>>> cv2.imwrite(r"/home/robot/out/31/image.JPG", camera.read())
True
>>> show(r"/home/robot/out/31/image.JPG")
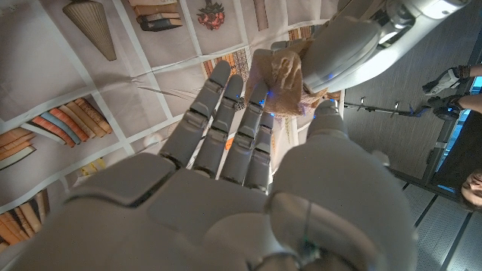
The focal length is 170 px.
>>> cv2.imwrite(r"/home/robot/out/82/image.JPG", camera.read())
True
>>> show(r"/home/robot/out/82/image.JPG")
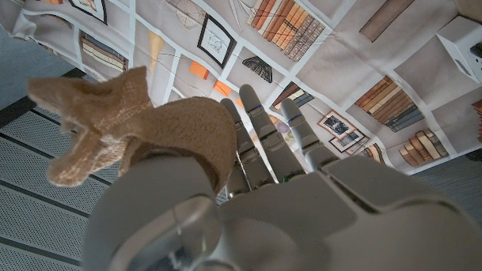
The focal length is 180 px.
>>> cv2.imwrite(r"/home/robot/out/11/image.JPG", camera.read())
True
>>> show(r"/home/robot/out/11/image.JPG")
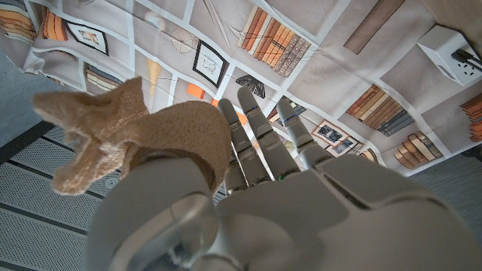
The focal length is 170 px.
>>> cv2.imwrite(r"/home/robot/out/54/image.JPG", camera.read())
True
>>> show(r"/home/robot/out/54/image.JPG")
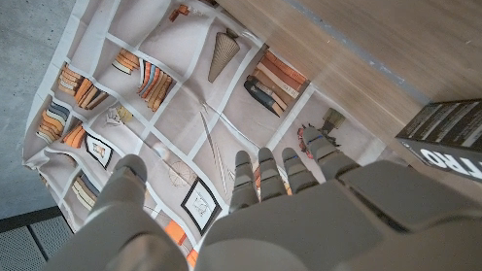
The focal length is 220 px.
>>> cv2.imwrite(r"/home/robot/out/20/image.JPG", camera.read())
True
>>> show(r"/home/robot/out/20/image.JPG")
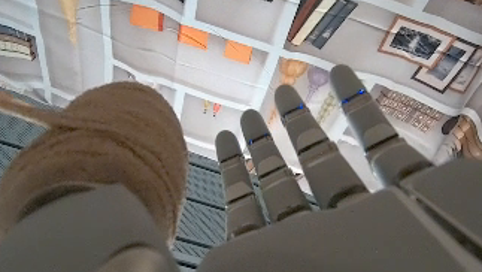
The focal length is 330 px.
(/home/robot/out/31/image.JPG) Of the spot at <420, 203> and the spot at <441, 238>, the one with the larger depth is the spot at <420, 203>.
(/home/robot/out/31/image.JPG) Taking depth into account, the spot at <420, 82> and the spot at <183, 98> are 189.6 cm apart.
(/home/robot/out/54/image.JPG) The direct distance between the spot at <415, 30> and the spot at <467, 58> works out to 3.6 cm.
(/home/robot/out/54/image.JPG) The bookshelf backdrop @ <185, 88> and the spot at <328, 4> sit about 48.1 cm from each other.
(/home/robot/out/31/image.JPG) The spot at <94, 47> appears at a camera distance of 45.3 cm.
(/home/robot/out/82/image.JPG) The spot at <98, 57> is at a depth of 67.4 cm.
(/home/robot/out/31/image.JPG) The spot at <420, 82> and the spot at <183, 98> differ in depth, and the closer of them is the spot at <183, 98>.
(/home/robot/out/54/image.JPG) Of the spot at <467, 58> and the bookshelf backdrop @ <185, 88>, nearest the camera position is the spot at <467, 58>.
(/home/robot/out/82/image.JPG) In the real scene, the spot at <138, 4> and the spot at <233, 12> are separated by 28.1 cm, point to point.
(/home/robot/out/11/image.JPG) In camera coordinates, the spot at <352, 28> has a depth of 43.7 cm.
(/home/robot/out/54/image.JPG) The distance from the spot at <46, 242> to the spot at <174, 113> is 140.2 cm.
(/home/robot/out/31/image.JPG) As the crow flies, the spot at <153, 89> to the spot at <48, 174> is 35.8 cm.
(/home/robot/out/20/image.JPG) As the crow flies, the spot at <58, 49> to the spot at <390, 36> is 70.8 cm.
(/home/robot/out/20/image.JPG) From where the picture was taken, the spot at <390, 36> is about 62.3 cm away.
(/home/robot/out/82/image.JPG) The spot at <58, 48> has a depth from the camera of 68.8 cm.
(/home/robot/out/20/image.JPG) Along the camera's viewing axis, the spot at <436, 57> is 63.5 cm out.
